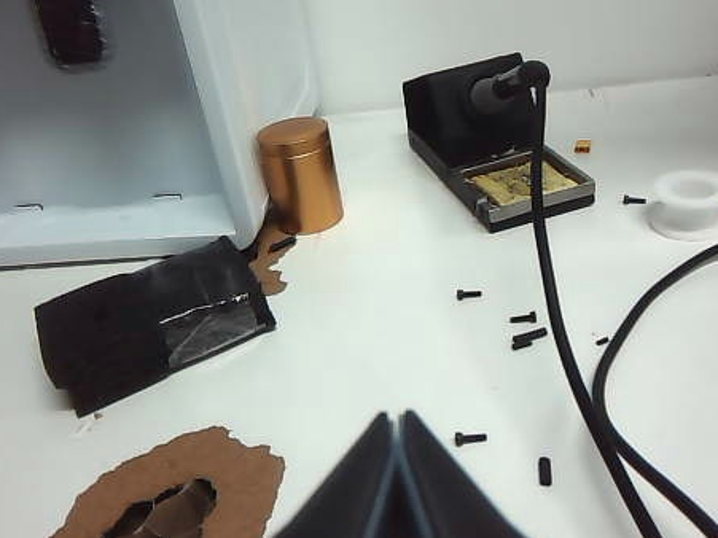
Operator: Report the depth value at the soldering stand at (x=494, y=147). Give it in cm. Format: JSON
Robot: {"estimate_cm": 50.6}
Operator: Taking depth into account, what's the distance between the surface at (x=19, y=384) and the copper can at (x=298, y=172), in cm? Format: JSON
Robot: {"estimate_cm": 19.3}
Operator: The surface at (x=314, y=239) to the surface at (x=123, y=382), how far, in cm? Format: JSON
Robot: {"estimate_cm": 15.5}
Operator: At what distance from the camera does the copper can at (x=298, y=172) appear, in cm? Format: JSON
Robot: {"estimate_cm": 44.9}
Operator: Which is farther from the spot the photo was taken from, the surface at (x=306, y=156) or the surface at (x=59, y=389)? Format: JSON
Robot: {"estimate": "surface at (x=306, y=156)"}
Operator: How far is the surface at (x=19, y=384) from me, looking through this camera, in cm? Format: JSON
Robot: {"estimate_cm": 38.7}
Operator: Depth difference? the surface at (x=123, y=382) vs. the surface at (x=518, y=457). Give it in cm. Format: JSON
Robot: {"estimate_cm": 6.5}
